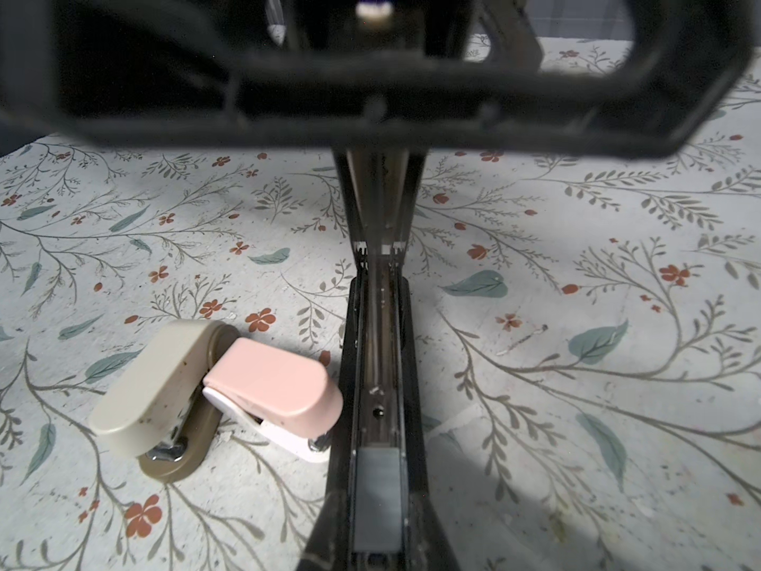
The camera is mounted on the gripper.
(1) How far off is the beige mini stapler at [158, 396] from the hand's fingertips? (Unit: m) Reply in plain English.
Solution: Close to 0.093 m.
